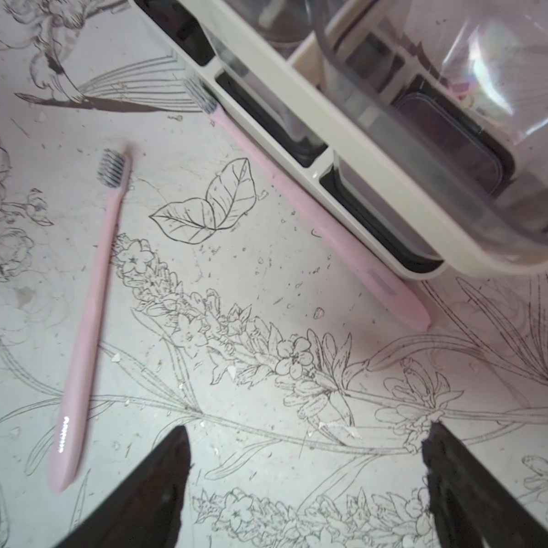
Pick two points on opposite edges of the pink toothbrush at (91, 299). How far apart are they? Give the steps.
Real size ≈ 18.5 cm
Opposite edges: (59, 491), (117, 152)
Size in the image = √((117 - 59)² + (491 - 152)²) = 344 px
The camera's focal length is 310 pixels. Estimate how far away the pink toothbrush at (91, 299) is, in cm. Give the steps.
Distance = focal length · real size / size in the image = 310 · 18.5 / 344 = 16.7 cm
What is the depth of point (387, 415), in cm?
16.7
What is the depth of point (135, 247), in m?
0.183
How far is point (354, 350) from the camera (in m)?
0.170
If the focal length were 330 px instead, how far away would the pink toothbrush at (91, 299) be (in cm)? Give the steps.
Distance = focal length · real size / size in the image = 330 · 18.5 / 344 = 17.7 cm
